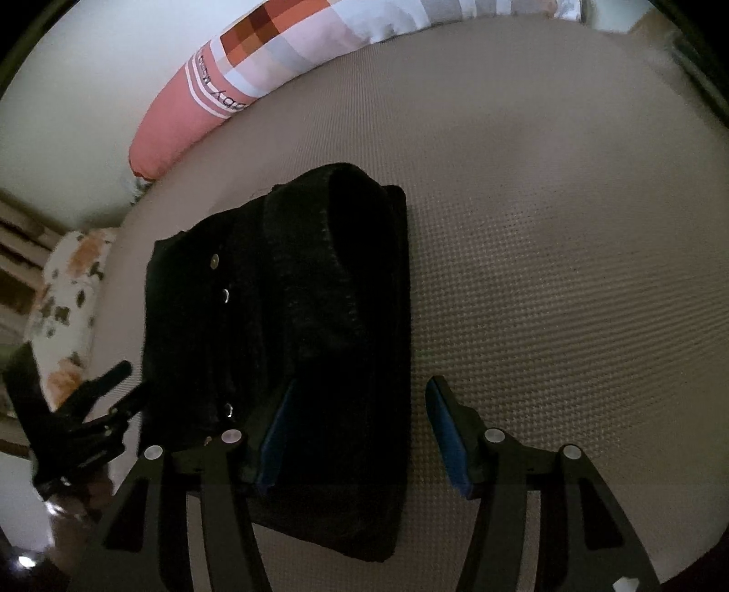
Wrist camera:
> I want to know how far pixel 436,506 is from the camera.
The camera is separated from pixel 436,506 by 10.3 centimeters.
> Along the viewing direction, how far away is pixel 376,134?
The range from the camera to pixel 376,134 is 19.4 centimeters.
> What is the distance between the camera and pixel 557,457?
The camera sees pixel 557,457 at a depth of 6.2 centimeters.
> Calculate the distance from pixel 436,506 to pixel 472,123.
The segment joining pixel 436,506 and pixel 472,123 has a length of 23.6 centimeters.
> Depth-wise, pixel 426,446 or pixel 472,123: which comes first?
Of pixel 426,446 and pixel 472,123, the lower depth value goes to pixel 426,446.
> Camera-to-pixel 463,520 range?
As far as I can tell, pixel 463,520 is 9.5 centimeters from the camera.
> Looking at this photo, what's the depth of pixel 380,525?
Along the camera's viewing axis, pixel 380,525 is 10.2 centimeters out.
